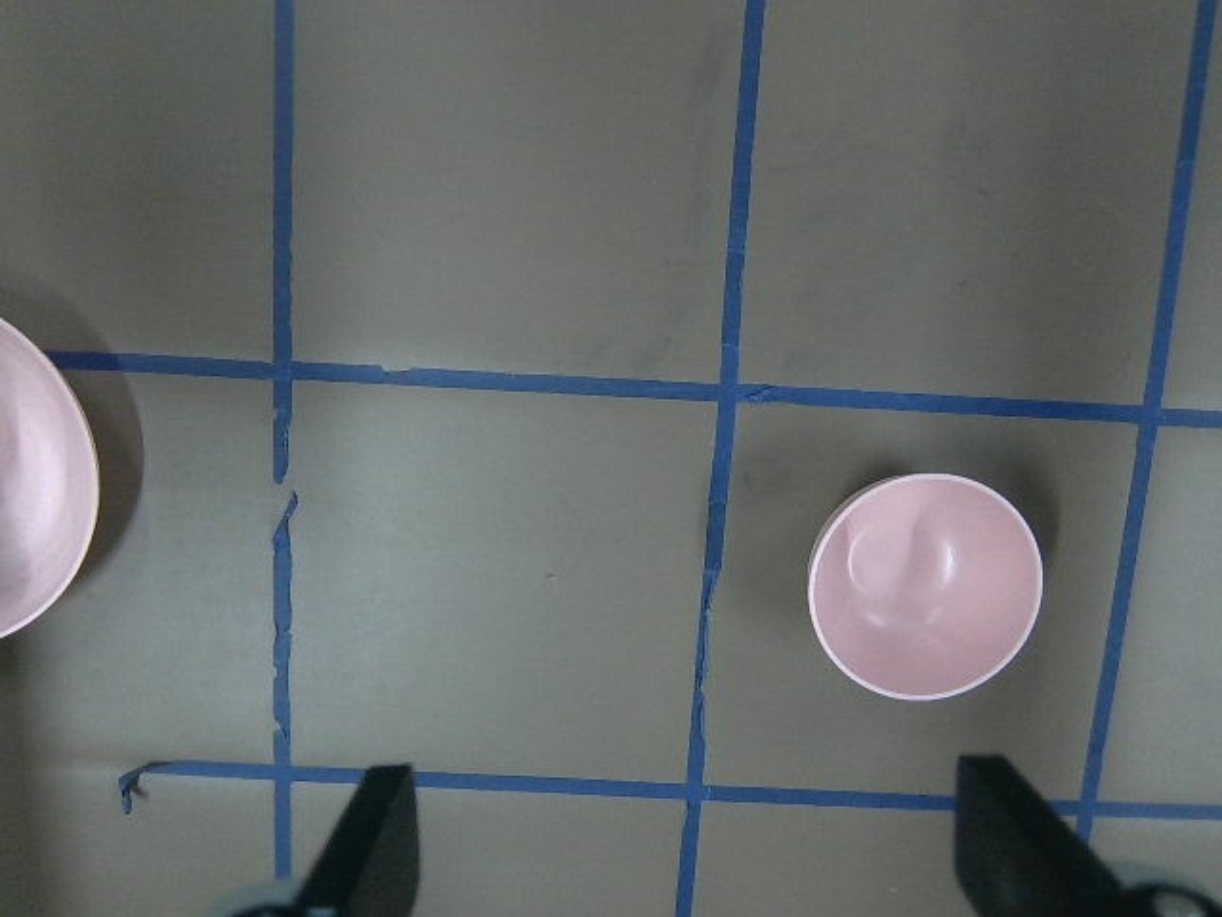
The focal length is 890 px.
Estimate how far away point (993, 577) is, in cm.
47.0
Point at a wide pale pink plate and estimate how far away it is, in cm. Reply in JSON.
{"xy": [48, 459], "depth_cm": 47.7}
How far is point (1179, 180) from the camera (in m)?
0.467
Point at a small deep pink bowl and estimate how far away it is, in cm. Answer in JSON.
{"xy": [927, 572], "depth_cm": 49.3}
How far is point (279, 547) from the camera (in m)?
0.493
